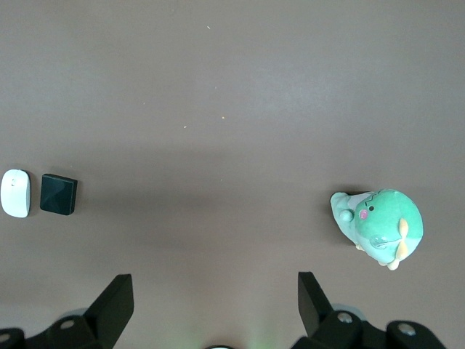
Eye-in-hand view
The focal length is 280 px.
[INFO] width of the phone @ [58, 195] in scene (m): 0.077
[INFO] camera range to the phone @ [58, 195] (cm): 62.3
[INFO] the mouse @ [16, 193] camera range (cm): 62.2
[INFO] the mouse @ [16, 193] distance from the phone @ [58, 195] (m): 0.094
